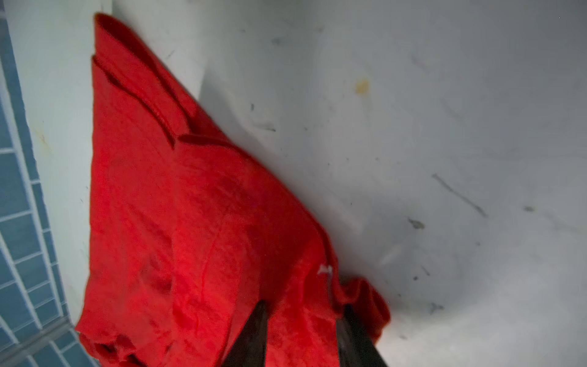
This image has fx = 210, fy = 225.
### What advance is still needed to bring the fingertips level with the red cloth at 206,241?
0.021 m.

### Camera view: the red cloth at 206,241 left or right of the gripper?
Left!

